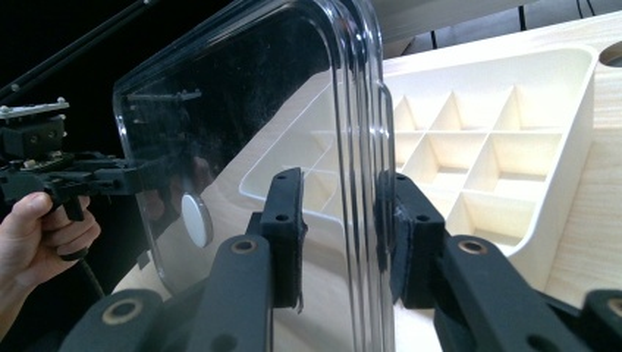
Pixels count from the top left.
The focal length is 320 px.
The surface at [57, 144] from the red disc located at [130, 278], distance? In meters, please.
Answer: I'd need a view that shows the red disc, and this one doesn't.
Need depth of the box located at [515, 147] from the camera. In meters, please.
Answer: 0.254 m
